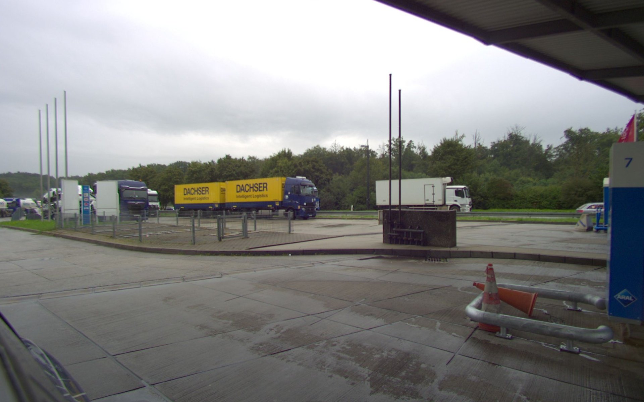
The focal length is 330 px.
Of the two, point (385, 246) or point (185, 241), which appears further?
point (185, 241)

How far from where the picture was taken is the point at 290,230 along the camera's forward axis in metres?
14.4

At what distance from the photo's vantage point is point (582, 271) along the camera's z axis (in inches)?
270

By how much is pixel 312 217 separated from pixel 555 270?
81.3ft

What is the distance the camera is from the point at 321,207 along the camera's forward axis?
50.9 meters

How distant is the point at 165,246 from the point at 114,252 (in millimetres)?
1700

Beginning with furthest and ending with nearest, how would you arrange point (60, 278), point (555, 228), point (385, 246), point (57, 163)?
1. point (57, 163)
2. point (555, 228)
3. point (385, 246)
4. point (60, 278)

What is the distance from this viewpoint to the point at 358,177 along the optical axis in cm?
4785

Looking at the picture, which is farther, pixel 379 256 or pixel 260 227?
pixel 260 227

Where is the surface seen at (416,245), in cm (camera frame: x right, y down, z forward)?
(300, 133, 1013)

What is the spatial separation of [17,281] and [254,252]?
5121 millimetres

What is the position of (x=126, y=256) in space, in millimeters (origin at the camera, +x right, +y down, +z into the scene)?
(-5892, 1704, 10383)

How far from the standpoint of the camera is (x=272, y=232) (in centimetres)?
1545

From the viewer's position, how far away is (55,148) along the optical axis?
87.4 ft

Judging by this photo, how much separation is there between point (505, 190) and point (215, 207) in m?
33.9

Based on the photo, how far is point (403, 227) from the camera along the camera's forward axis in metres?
10.3

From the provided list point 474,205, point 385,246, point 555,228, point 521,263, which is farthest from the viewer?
point 474,205

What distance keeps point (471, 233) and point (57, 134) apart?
3096cm

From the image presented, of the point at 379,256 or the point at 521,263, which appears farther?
the point at 379,256

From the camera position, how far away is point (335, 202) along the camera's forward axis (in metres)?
53.5

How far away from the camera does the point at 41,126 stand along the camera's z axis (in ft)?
98.4

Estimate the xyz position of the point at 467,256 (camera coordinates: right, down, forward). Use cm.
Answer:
(397, 144, 883)

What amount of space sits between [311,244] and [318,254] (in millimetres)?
1368
